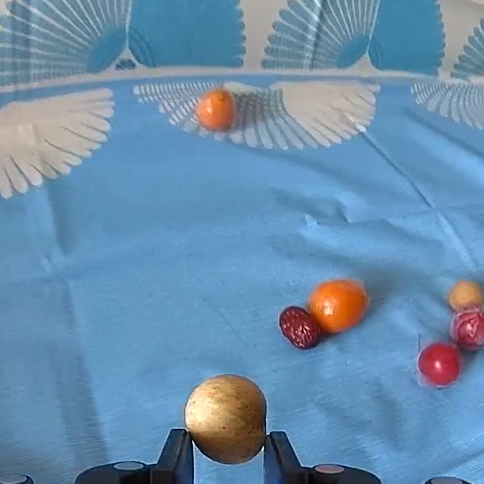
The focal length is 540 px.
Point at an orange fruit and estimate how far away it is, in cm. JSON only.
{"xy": [337, 304], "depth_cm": 34.4}
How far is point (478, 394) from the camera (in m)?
0.33
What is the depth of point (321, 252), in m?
0.41
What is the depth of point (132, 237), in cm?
39.9
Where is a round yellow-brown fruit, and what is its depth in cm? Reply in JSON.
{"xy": [228, 405], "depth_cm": 14.7}
